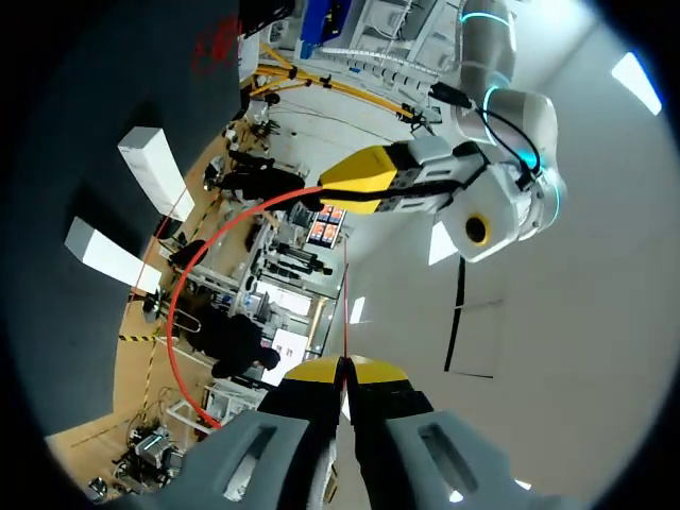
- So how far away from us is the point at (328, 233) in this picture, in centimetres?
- 266.4 centimetres
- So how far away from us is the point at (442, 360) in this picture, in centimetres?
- 179.0 centimetres
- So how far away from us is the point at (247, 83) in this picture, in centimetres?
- 148.5 centimetres
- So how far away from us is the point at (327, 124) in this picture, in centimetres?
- 240.1 centimetres
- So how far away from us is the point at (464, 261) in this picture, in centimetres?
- 201.8 centimetres
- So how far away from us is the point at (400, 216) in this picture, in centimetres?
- 386.7 centimetres
